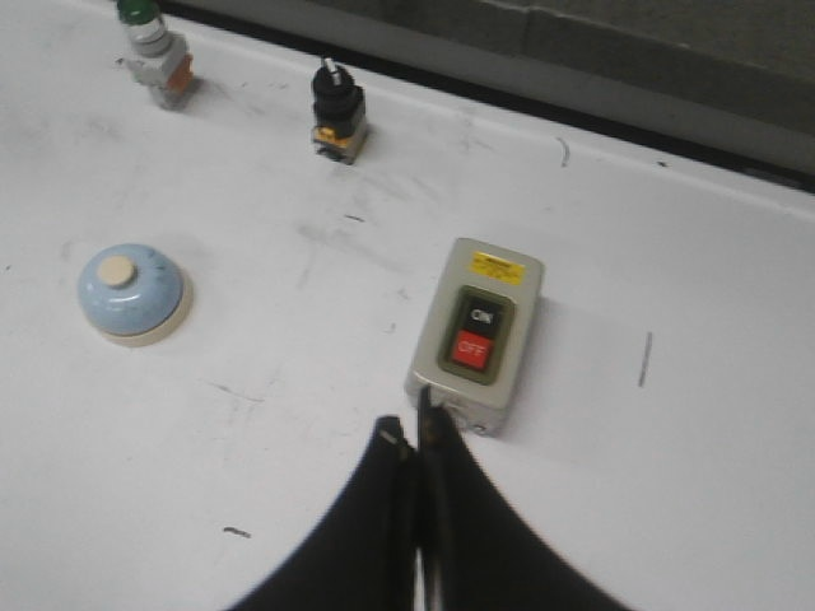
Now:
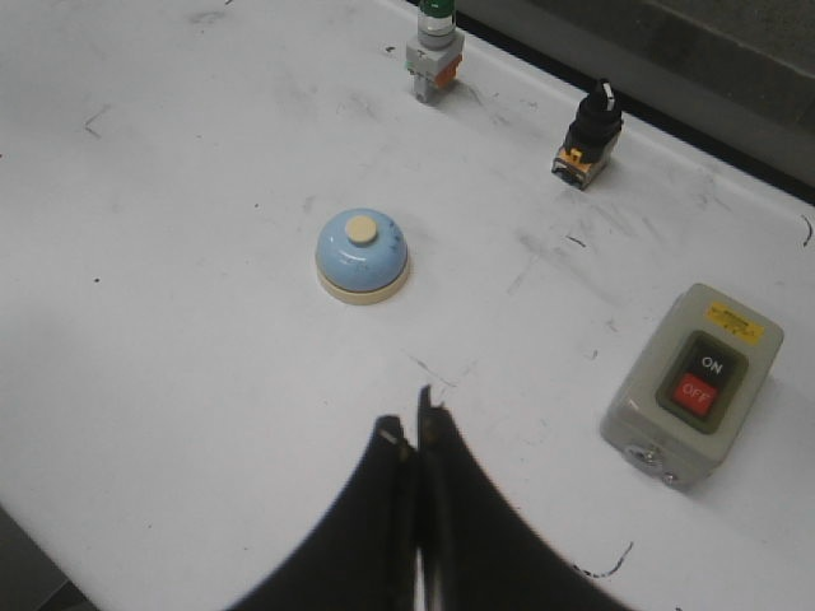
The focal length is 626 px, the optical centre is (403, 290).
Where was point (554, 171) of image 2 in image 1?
[318, 151]
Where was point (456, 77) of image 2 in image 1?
[195, 76]
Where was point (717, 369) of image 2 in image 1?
[487, 319]
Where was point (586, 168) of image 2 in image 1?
[344, 143]
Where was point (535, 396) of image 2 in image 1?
[343, 386]
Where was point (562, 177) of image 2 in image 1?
[327, 156]
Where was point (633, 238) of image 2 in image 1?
[407, 201]
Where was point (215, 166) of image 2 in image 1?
out of view
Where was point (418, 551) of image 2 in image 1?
on the gripper
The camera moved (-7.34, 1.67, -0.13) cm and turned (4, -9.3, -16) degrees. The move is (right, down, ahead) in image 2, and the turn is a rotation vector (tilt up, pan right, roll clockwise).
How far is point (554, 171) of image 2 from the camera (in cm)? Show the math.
Match in image 1: (318, 151)
Lens distortion: small
Without the rotation = (318, 151) rotated by (-4, 9.3, 16) degrees = (454, 193)
Parallax in x = 454 - 554 = -100 px
Pixels from centre = 454 - 403 = 51 px
Depth = (focal length · move right - pixels from centre · move ahead) / parallax = (626 · (-7.34) - 51 · (-0.13)) / (-100) = (-4594.84 - (-6.63)) / (-100) = -4588.21 / (-100) = 45.9 cm
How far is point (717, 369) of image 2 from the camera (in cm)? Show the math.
Match in image 1: (487, 319)
Lens distortion: small
Without the rotation = (487, 319) rotated by (-4, 9.3, 16) degrees = (575, 402)
Parallax in x = 575 - 717 = -142 px
Pixels from centre = 575 - 403 = 172 px
Depth = (focal length · move right - pixels from centre · move ahead) / parallax = (626 · (-7.34) - 172 · (-0.13)) / (-142) = (-4594.84 - (-22.36)) / (-142) = -4572.48 / (-142) = 32.2 cm
